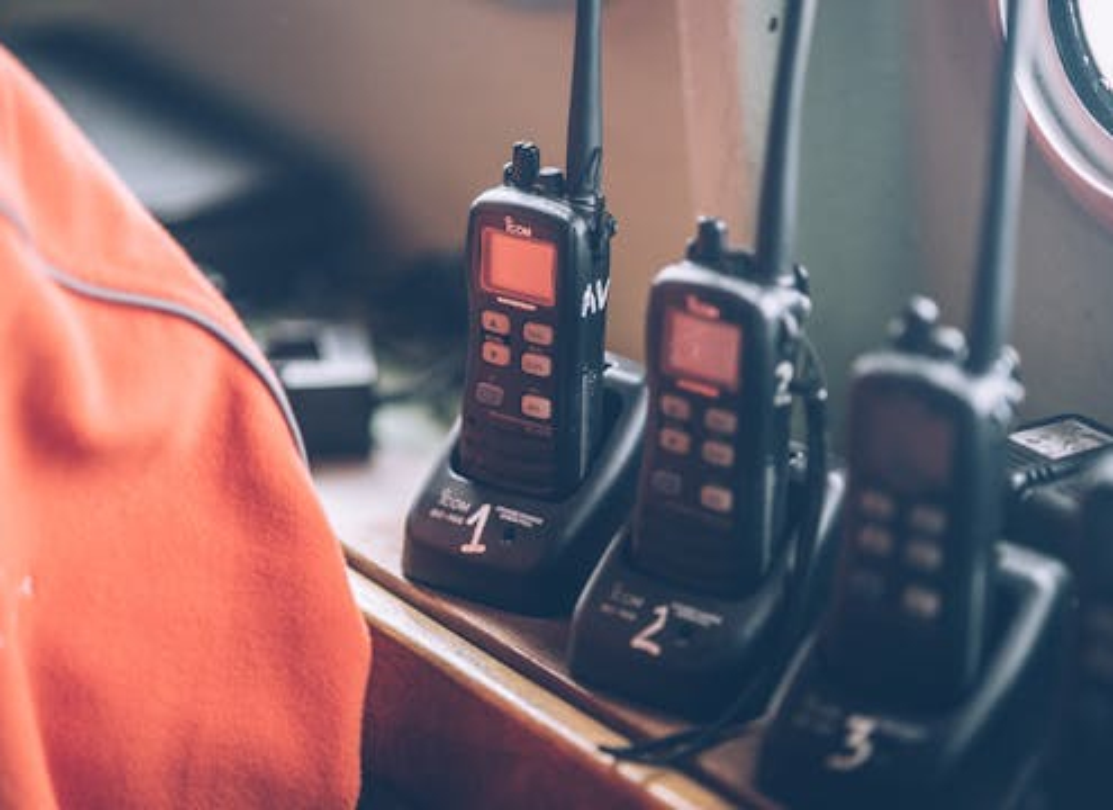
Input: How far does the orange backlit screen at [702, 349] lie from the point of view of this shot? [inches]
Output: Roughly 40.8 in
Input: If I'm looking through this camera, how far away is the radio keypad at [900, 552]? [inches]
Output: Roughly 38.5 in
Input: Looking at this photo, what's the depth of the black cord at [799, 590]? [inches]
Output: Roughly 42.2 in
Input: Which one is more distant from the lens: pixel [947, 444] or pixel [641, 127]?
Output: Pixel [641, 127]
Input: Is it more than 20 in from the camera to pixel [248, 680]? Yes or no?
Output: Yes
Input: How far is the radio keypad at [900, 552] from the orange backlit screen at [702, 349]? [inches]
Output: Roughly 4.9 in
